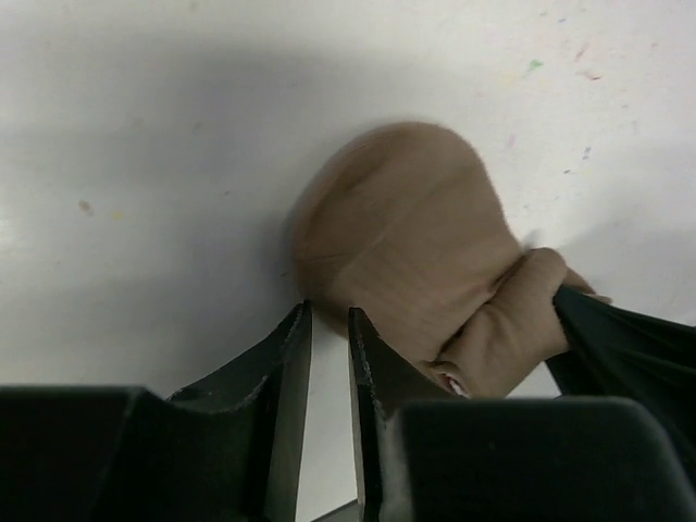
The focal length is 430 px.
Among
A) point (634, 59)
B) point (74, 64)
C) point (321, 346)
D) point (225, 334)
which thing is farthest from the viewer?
point (634, 59)

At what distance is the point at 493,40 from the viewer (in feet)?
0.508

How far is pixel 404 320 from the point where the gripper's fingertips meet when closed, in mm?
36

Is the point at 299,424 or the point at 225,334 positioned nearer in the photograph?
the point at 299,424

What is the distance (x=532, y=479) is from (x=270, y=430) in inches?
1.94

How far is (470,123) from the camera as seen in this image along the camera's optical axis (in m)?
0.164

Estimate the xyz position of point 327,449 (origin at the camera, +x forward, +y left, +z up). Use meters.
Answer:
(0.194, 0.008, -0.085)

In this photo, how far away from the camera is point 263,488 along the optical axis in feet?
0.217

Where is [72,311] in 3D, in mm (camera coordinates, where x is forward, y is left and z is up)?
(112, 73, -13)

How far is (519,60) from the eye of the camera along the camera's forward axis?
0.166 m

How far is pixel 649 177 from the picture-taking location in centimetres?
26.5

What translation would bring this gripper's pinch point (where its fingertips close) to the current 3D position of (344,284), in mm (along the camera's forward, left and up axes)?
(3, -5, 10)

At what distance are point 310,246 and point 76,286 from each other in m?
0.068

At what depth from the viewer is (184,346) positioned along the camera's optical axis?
0.134 metres

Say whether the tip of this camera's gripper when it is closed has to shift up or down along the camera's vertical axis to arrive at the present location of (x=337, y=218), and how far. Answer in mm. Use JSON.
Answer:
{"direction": "up", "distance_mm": 33}

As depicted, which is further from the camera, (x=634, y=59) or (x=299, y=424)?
(x=634, y=59)

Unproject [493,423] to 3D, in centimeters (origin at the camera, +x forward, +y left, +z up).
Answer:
(3.2, -1.1, -1.2)

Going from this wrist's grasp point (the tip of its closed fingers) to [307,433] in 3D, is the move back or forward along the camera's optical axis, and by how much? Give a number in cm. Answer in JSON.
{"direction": "forward", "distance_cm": 3.2}

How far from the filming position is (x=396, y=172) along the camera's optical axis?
0.487 ft

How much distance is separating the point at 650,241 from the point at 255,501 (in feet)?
1.108

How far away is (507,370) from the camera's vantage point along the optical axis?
18.4 cm

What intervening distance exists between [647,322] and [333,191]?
160mm

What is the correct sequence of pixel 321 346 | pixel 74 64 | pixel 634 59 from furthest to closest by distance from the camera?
pixel 634 59 → pixel 321 346 → pixel 74 64

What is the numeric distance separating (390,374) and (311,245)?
0.217ft

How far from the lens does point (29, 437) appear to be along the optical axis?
3.1cm
